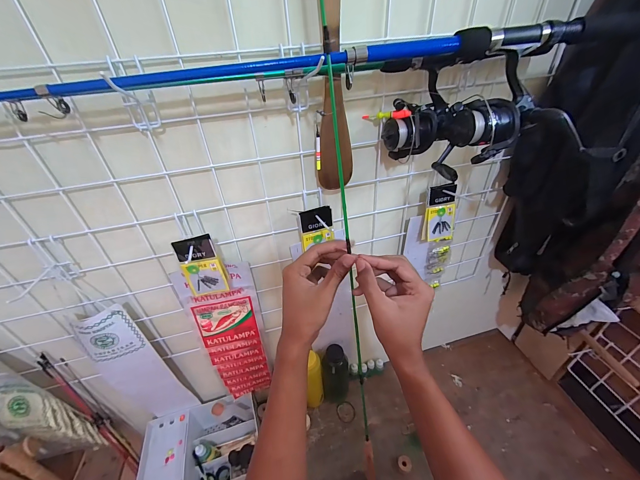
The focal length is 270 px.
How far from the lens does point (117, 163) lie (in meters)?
0.330

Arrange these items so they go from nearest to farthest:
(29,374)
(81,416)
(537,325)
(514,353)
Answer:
(29,374) < (81,416) < (537,325) < (514,353)

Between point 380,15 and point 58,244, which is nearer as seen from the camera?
point 380,15

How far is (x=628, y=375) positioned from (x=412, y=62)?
813 mm

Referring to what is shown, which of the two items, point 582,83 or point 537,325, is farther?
point 537,325

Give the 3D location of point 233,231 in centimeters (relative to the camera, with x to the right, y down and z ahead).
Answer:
(-13.3, -1.3, 42.0)

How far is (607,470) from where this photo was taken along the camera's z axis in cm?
56.7

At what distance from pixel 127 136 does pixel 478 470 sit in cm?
53.8

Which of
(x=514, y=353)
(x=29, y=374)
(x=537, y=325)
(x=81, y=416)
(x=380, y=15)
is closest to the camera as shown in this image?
(x=380, y=15)

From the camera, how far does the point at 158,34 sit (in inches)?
10.71

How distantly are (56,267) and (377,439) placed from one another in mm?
719

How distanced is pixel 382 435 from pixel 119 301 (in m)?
0.637

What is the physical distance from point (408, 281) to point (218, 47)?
1.070ft

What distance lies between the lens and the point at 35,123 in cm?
28.5

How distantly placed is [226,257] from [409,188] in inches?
13.10

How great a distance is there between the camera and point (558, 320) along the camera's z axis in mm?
574

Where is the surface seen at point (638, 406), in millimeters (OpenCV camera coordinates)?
(699, 366, 595)

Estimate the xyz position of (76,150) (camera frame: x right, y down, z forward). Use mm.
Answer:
(-277, -103, 309)

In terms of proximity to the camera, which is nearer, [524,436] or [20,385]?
[20,385]

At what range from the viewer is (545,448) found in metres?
0.607

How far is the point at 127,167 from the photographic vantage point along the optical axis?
335mm

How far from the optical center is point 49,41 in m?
0.259

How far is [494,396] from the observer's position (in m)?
0.693
